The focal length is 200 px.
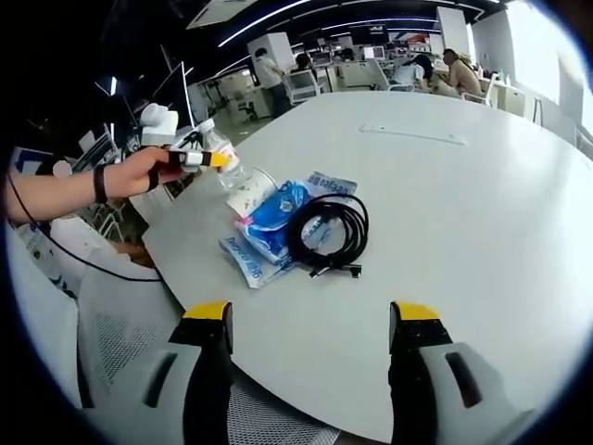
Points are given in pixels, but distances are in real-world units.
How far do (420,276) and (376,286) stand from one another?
5.3 cm

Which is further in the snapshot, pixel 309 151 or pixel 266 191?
pixel 309 151

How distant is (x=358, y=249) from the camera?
22.6 cm

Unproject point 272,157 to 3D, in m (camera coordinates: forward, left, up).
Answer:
(0.505, 0.088, 0.160)

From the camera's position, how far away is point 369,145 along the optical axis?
42.3cm

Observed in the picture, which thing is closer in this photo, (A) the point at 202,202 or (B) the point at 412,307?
(B) the point at 412,307

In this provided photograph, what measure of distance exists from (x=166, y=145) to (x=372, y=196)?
0.355 metres

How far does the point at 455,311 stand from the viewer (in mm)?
144

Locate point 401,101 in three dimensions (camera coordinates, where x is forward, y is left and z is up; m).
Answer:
(0.640, -0.400, 0.479)

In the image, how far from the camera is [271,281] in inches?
9.45

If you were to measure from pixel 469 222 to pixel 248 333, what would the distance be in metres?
0.331

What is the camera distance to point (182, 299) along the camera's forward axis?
0.247 metres

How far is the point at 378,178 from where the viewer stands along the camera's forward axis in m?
0.328

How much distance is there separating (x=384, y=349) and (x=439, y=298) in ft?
0.267

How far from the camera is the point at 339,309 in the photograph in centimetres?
19.2

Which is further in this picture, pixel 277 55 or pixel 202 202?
pixel 277 55

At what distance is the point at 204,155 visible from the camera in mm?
305

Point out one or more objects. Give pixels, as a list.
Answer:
- cable coil [330,227]
